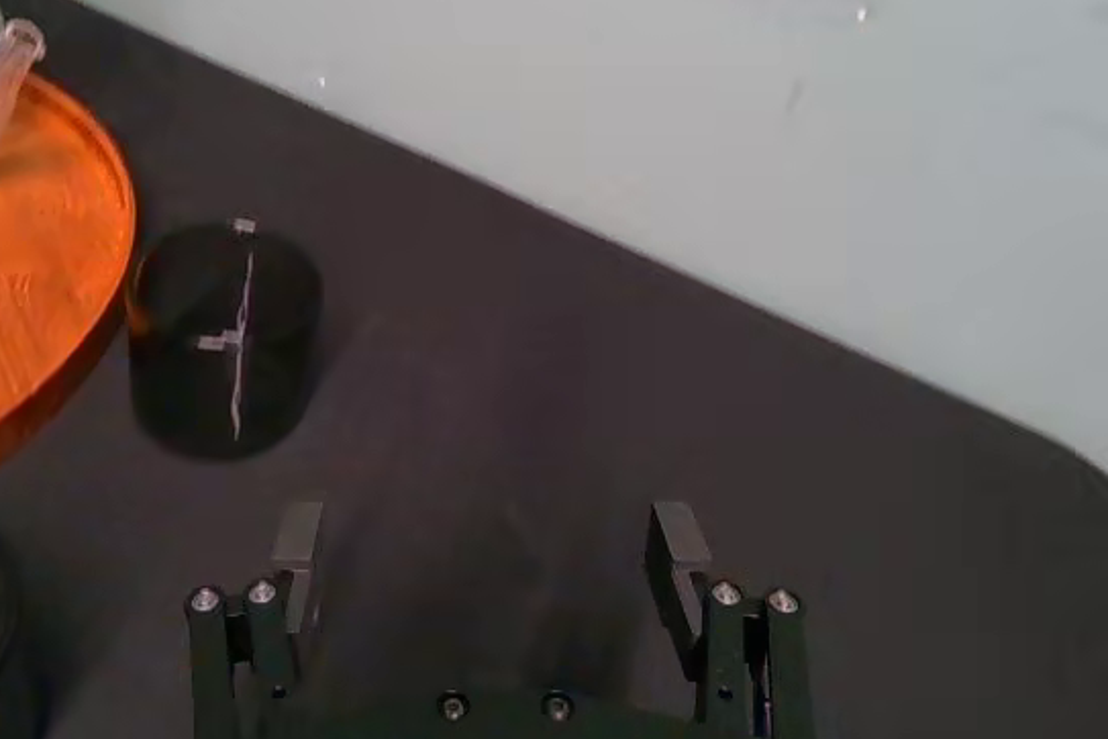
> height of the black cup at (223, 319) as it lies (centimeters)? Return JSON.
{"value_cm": 5.7}
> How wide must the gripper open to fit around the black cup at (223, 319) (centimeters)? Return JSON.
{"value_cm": 6.0}
